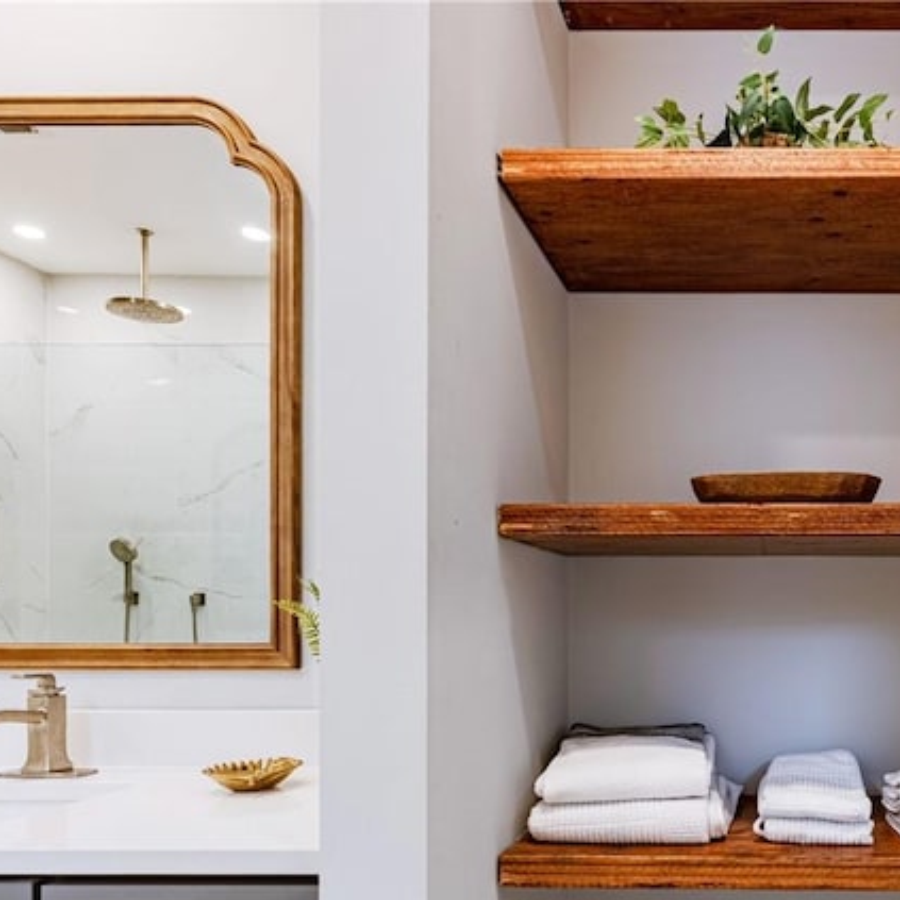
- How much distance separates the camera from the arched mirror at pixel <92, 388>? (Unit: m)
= 3.46
